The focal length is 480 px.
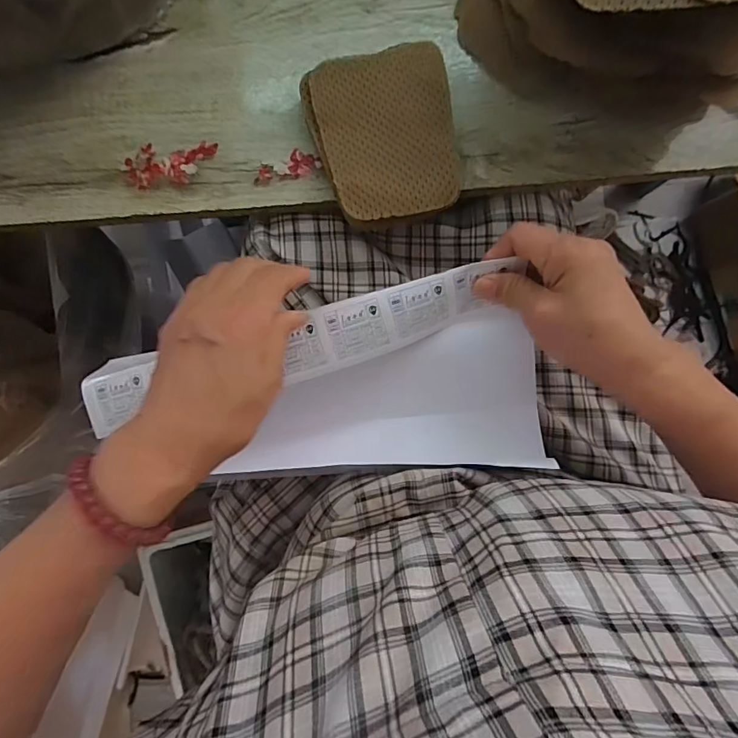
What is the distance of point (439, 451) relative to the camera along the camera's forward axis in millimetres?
366

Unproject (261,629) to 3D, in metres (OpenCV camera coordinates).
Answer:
(-0.048, 0.117, 0.215)

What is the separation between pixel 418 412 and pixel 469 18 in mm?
306

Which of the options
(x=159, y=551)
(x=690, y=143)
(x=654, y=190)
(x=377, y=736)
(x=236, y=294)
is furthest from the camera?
(x=654, y=190)

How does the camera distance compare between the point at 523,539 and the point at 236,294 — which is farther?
the point at 236,294

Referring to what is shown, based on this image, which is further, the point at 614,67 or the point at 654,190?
the point at 654,190

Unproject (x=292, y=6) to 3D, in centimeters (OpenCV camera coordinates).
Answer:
(-6.1, -28.7, 37.4)

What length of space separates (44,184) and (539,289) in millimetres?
380

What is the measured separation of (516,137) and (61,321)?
46.1 cm

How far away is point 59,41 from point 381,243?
272mm

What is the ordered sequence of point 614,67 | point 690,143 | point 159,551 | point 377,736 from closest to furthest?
point 377,736 < point 614,67 < point 690,143 < point 159,551

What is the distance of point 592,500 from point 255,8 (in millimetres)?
427

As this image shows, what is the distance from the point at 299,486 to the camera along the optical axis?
0.366 m

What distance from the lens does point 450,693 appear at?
0.502ft

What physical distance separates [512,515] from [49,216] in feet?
1.299

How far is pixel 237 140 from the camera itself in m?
0.372

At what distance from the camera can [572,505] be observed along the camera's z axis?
232 millimetres

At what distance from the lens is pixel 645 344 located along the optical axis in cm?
26.4

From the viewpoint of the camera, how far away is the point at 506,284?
31.0cm

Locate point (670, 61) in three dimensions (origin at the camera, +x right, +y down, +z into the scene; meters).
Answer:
(0.181, -0.185, 0.287)

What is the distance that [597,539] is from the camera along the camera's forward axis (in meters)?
0.208

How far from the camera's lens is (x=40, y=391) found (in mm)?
553

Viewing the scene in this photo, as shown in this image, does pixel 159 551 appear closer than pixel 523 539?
No
